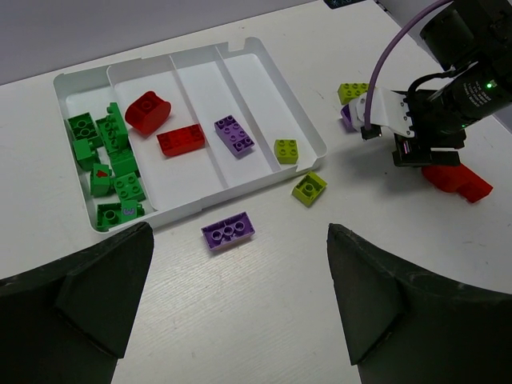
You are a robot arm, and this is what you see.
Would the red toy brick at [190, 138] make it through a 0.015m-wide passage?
No
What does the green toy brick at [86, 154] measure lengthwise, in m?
I'd put the green toy brick at [86, 154] at 0.043m.
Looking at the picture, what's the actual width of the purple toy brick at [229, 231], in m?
Around 0.033m across.
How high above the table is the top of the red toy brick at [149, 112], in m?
It reaches 0.047m.
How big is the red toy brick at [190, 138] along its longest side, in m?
My estimate is 0.062m.
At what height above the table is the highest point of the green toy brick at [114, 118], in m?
It reaches 0.048m.
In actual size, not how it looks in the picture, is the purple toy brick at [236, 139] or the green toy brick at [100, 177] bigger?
It's the purple toy brick.
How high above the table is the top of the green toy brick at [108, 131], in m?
It reaches 0.036m.
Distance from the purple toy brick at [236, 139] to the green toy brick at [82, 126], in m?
Estimated: 0.225m.
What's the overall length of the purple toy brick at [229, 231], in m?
My estimate is 0.063m.
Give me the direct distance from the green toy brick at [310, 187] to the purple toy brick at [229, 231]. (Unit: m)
Straight line: 0.135m.
